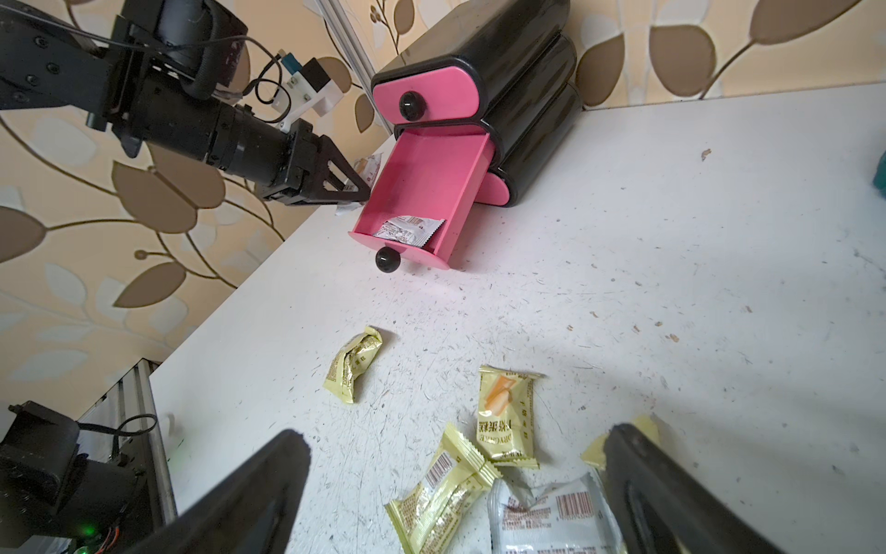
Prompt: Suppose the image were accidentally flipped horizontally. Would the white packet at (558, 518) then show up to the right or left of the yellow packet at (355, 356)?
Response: left

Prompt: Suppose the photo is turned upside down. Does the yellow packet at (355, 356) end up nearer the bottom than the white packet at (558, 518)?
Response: yes

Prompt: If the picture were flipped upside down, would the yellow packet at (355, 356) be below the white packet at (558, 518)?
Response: yes

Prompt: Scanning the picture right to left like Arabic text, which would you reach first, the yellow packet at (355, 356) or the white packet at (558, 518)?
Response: the white packet

